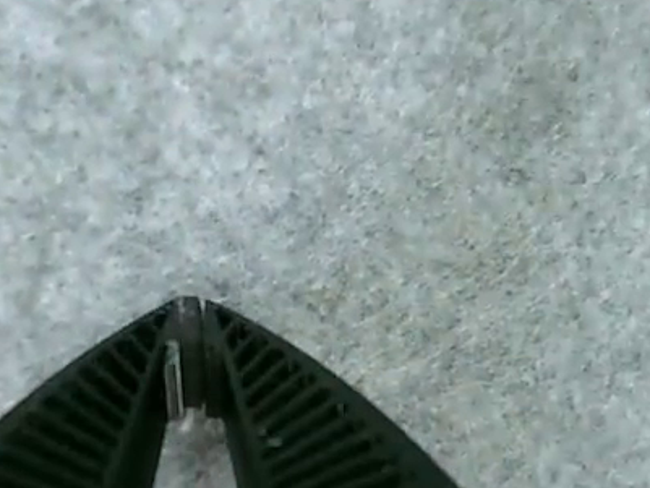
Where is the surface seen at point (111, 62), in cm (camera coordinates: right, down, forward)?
(-3.3, -2.8, 11.0)

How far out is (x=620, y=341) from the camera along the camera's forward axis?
0.16 m

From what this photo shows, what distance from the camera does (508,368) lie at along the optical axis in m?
0.15

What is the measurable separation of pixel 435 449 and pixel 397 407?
0.01 metres

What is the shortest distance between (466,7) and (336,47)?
2.5 cm

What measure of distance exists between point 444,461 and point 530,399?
0.02 metres

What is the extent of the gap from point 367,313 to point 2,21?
0.08m

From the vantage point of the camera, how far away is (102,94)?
0.364 feet

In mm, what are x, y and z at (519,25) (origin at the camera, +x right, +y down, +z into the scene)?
(34, -39, 134)

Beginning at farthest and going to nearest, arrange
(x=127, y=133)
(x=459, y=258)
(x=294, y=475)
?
1. (x=459, y=258)
2. (x=127, y=133)
3. (x=294, y=475)

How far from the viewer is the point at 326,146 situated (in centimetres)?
12.6

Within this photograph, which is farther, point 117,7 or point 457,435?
point 457,435

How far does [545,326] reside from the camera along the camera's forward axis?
151 millimetres

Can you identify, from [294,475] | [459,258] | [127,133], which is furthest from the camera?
[459,258]

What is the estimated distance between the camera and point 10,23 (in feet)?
0.34

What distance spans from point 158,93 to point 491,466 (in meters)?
0.10

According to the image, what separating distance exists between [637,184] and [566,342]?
0.03 meters

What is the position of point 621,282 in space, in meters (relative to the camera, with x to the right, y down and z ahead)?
(0.058, 0.007, 0.155)

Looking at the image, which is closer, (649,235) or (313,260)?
(313,260)

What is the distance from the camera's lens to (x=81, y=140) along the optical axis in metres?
0.11

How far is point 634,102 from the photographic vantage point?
0.479 feet

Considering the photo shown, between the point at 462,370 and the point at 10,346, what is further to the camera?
the point at 462,370

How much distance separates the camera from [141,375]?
10.7cm
